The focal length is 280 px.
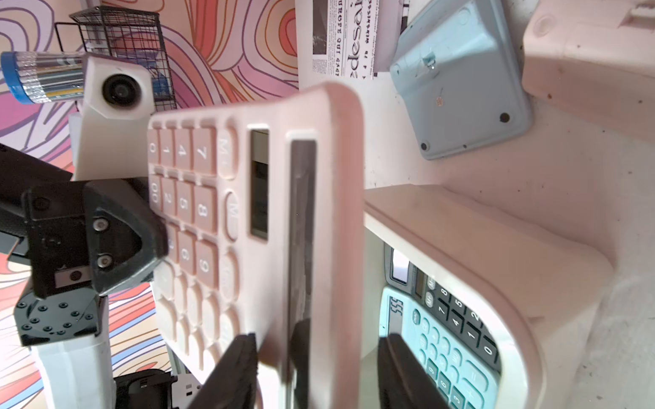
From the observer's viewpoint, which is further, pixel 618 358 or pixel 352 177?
pixel 618 358

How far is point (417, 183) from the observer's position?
0.367m

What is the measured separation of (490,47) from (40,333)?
0.452m

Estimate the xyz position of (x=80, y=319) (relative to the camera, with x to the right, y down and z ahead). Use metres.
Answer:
(-0.228, 0.098, 0.263)

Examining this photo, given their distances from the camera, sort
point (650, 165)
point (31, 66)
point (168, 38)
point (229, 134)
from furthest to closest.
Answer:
point (168, 38) > point (31, 66) > point (650, 165) > point (229, 134)

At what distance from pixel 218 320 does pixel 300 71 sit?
1.970ft

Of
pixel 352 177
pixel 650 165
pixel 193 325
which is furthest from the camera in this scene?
pixel 650 165

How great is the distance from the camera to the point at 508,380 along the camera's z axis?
0.131m

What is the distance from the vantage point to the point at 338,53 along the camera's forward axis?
392 millimetres

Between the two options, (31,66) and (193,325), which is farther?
(31,66)

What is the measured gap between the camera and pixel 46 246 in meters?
0.178

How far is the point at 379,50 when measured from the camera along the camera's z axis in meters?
0.327

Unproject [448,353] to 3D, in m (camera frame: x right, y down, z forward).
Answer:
(0.124, 0.141, 0.301)

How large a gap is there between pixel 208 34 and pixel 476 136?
56.7cm

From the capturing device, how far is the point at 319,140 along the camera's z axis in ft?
0.220

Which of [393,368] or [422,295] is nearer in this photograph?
[393,368]

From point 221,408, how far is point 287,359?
0.024 m

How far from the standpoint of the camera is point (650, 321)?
196 mm

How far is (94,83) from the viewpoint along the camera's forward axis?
0.173m

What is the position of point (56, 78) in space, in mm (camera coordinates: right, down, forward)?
(-394, -172, 396)

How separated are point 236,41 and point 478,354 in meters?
0.662

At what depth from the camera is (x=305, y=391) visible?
8.2cm

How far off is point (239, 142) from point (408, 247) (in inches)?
4.79
